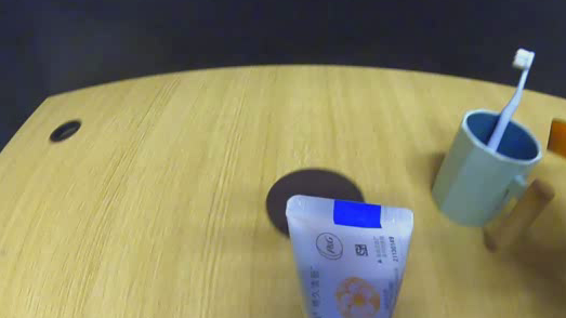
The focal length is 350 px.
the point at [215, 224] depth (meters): 0.31
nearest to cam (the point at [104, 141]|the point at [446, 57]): point at [104, 141]
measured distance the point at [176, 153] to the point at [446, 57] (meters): 0.50
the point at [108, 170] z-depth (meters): 0.38
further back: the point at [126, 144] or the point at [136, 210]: point at [126, 144]
